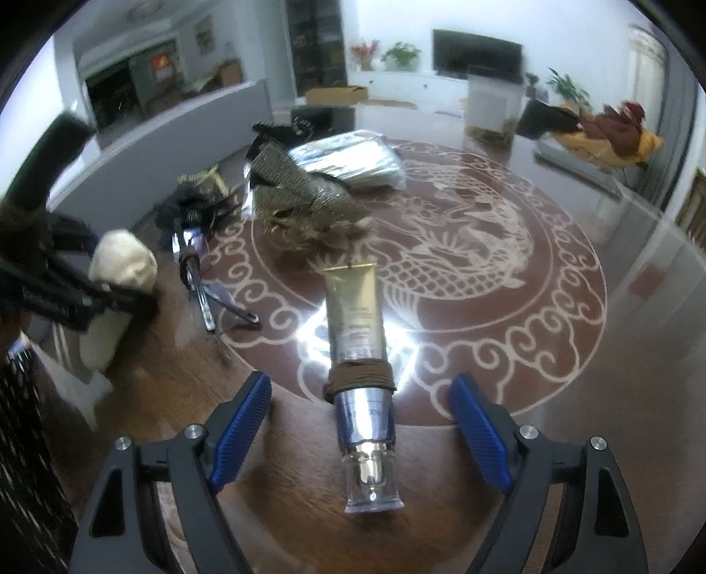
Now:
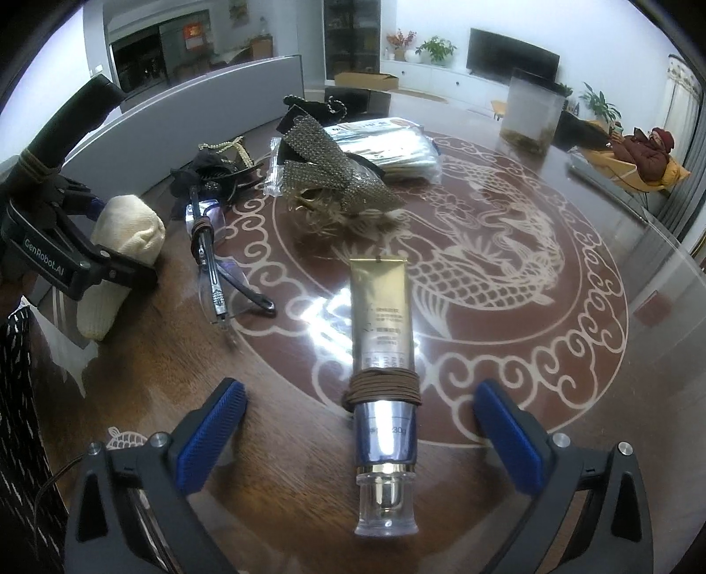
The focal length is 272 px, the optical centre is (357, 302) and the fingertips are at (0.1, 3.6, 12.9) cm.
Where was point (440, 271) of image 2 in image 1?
[409, 269]
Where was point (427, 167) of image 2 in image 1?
[390, 174]
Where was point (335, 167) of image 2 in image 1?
[299, 187]
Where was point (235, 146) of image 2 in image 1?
[211, 177]
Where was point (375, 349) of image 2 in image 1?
[348, 344]
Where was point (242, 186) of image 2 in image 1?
[221, 213]
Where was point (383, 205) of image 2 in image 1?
[351, 215]
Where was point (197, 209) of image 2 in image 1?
[182, 239]
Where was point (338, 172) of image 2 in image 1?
[303, 192]
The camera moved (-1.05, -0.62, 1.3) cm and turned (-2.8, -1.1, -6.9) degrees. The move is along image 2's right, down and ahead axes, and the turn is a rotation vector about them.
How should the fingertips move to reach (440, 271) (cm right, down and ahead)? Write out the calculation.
Same point in image 1: (409, 269)
Lens distortion: too large to triangulate
Estimated depth ≈ 15.8 cm
Right of the camera ≈ 5.0 cm
Down from the camera ≈ -1.9 cm
From the fingertips = (right, down, depth) - fingertips = (5.0, -1.9, 15.8) - (0.1, 3.6, 12.9) = (4.9, -5.5, 2.9) cm
Between the fingers? no
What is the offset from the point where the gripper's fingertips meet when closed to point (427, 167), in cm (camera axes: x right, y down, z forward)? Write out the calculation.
Same point in image 1: (390, 174)
Lens distortion: too large to triangulate
Estimated depth ≈ 20.1 cm
Right of the camera ≈ 5.8 cm
Down from the camera ≈ -11.3 cm
From the fingertips = (right, down, depth) - fingertips = (5.8, -11.3, 20.1) - (0.1, 3.6, 12.9) = (5.7, -14.9, 7.2) cm
Between the fingers? no
